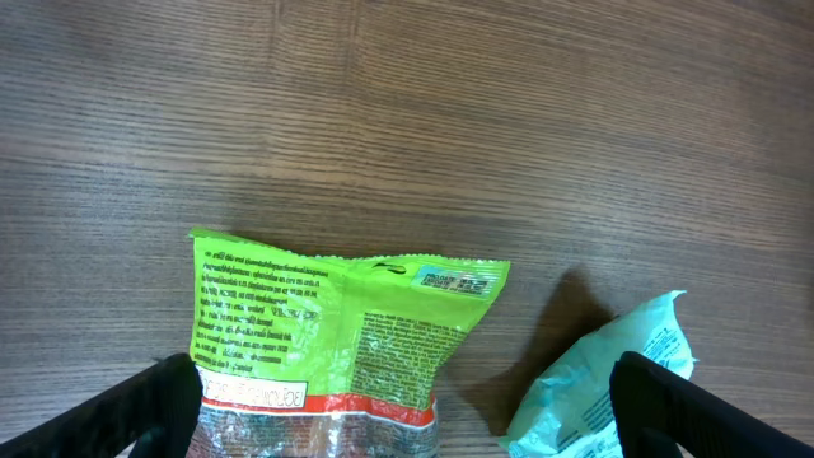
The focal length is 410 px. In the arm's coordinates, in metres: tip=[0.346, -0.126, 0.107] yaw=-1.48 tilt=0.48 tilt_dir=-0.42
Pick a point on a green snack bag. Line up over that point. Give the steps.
Green snack bag: at (328, 332)
Where the gripper would land: (355, 297)
Gap right in the picture ≈ -0.012 m
Gap up in the picture ≈ -0.015 m
Picture right, in the arm's axes = (cos(yaw), sin(yaw)) = (cos(-1.48), sin(-1.48)) = (0.091, -0.996)
Picture up, in the arm's axes = (-sin(yaw), cos(yaw)) = (0.996, 0.091)
Move = gap right × picture right + gap up × picture up = -0.012 × (0.091, -0.996) + (-0.015) × (0.996, 0.091) = (-0.016, 0.011) m
Target = tip + move = (0.346, -0.126) + (-0.016, 0.011) = (0.330, -0.115) m
Distance to move = √((-0.016)² + 0.011²) = 0.019 m
Already lined up (within 0.02 m)? 0.019 < 0.02, so yes
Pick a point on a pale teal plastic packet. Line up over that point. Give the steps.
Pale teal plastic packet: at (564, 425)
Where the gripper would land: (355, 297)
Gap right in the picture ≈ 0.108 m
Gap up in the picture ≈ -0.072 m
Picture right, in the arm's axes = (cos(yaw), sin(yaw)) = (cos(-1.48), sin(-1.48)) = (0.091, -0.996)
Picture up, in the arm's axes = (-sin(yaw), cos(yaw)) = (0.996, 0.091)
Move = gap right × picture right + gap up × picture up = 0.108 × (0.091, -0.996) + (-0.072) × (0.996, 0.091) = (-0.062, -0.114) m
Target = tip + move = (0.346, -0.126) + (-0.062, -0.114) = (0.284, -0.240) m
Distance to move = √((-0.062)² + (-0.114)²) = 0.130 m
Already lined up (within 0.02 m)? 0.130 ≥ 0.02, so no
